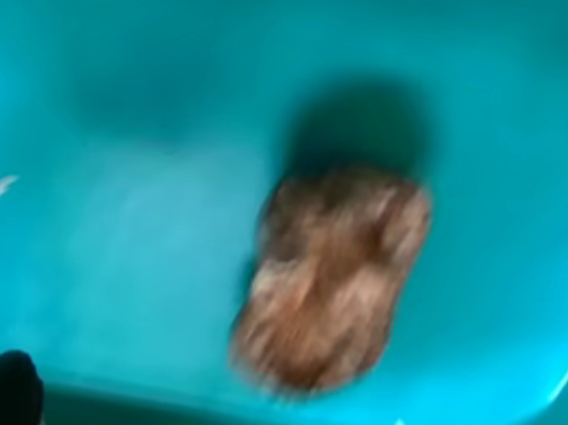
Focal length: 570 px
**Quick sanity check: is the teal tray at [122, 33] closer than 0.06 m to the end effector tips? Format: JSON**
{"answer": false}

